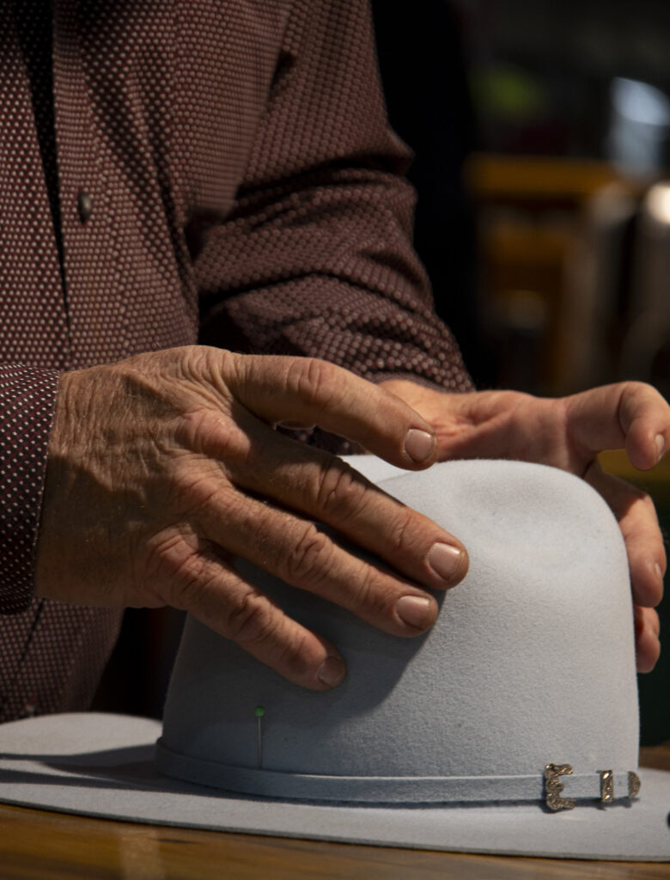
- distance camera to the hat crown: 717 millimetres
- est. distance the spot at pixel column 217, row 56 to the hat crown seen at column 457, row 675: 403 millimetres
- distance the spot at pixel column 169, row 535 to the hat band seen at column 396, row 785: 137 millimetres
